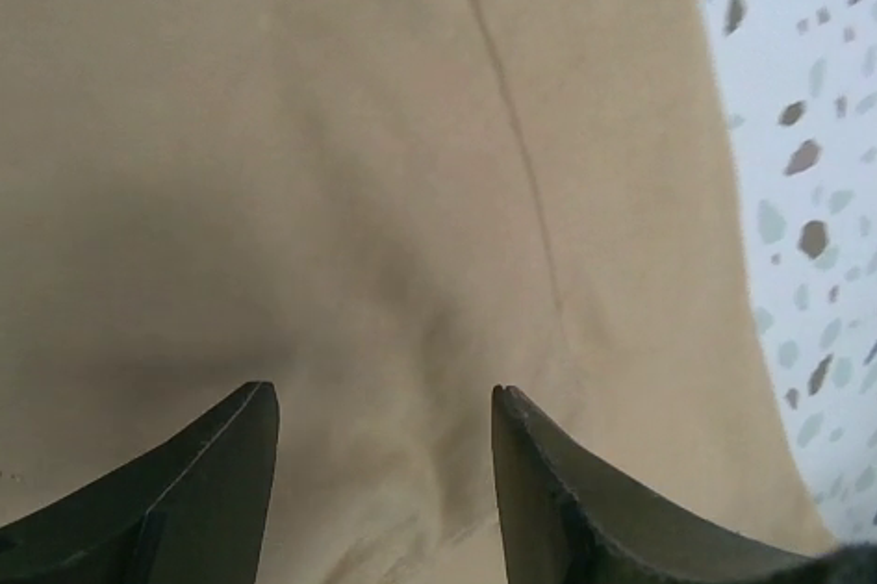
What is the current distance between the fingertips and the cream cloth @ (329, 112)? In mm, please. Format: JSON

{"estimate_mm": 67}

